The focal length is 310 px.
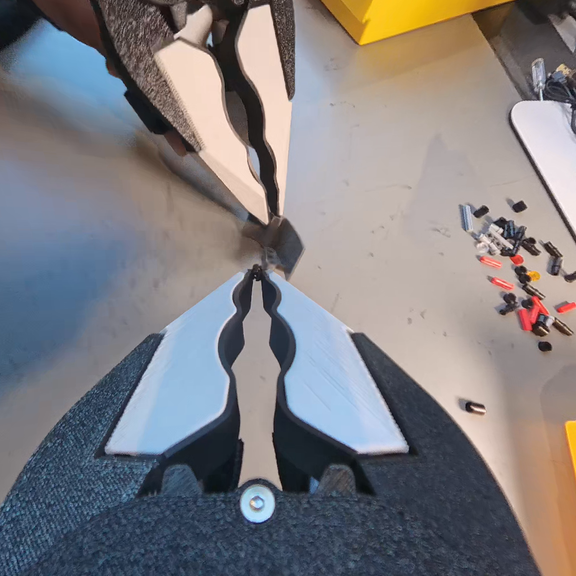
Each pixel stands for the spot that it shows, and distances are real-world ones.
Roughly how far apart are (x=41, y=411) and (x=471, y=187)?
352 millimetres

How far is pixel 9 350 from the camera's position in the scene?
0.154 metres

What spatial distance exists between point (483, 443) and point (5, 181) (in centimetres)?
35.0

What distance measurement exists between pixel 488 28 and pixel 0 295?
1.762 feet

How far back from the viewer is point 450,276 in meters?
0.247

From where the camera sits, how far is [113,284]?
181 millimetres

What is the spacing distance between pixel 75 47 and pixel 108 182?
0.130 meters

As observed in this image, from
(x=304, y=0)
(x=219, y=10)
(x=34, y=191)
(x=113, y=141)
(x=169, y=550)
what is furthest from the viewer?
(x=304, y=0)

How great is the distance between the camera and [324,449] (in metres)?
0.066

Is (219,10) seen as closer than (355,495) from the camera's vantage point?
No

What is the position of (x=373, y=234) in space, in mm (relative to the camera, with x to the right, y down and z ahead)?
(63, -39, 245)

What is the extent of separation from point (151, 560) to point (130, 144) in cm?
24.8

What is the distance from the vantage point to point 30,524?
4.6 cm

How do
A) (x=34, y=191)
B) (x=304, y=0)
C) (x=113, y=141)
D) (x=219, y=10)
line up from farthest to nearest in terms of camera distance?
1. (x=304, y=0)
2. (x=113, y=141)
3. (x=34, y=191)
4. (x=219, y=10)

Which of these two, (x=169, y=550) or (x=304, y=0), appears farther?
(x=304, y=0)

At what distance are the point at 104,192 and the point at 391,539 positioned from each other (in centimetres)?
23.3

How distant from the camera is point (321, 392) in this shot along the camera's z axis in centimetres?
7.6

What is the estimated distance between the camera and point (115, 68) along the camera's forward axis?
0.131 metres

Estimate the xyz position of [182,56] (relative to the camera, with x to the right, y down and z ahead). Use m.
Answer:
(-0.047, -0.101, 0.137)

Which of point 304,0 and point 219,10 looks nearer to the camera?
point 219,10

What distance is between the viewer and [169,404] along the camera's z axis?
69 millimetres

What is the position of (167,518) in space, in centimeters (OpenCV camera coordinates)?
(-2.0, 3.7, 4.6)

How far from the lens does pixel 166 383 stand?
0.074 meters
